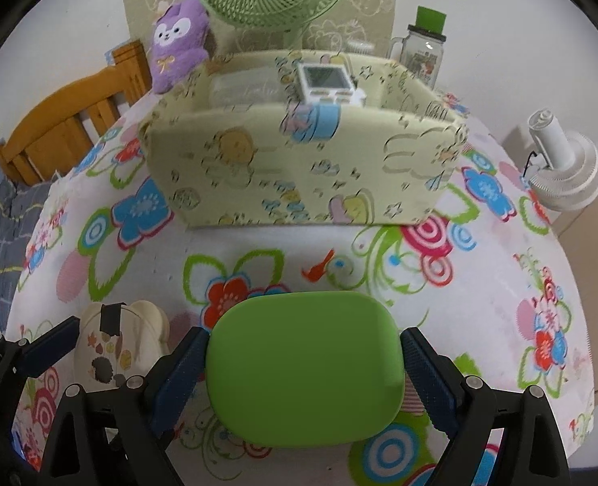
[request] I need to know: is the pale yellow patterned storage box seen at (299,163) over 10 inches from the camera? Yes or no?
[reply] No
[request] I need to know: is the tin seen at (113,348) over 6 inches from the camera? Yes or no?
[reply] No
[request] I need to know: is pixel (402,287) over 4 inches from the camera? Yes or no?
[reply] Yes
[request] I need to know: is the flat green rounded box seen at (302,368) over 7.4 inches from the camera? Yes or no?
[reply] No
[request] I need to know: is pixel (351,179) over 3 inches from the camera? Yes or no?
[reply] Yes
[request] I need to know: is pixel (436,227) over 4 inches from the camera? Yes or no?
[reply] Yes
